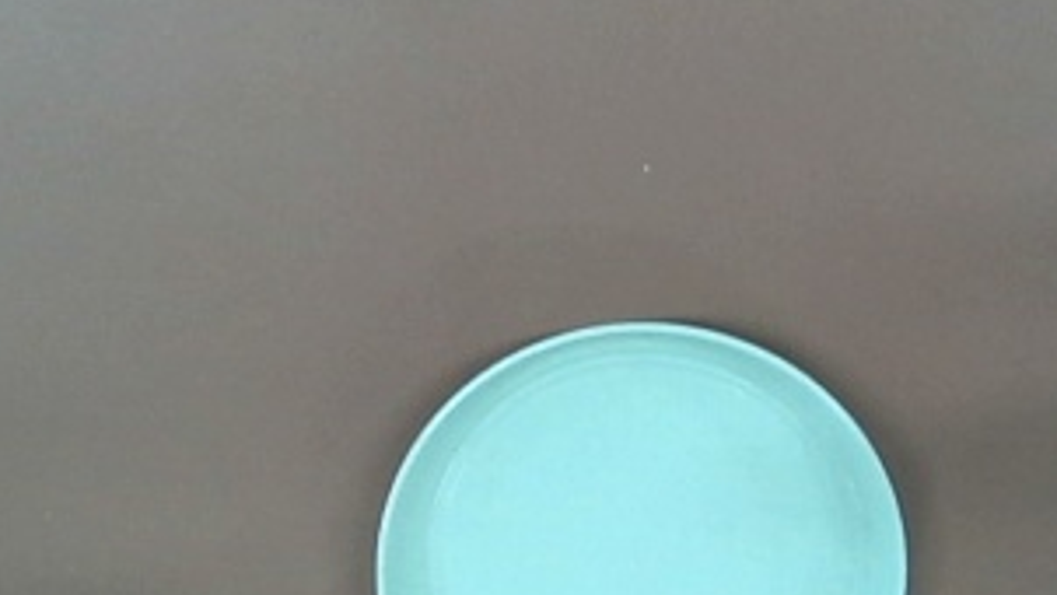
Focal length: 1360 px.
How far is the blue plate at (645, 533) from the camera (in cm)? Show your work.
Physical size ~ 19.7 cm
Opposite edges: (379, 570), (904, 570)
Apparent size = 904 - 379 = 525 px
Depth = focal length * physical size / apparent size = 1360 * 19.7 / 525 = 51.0 cm
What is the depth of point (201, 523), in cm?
52.9
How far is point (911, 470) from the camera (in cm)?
52.0
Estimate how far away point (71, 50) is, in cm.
48.9
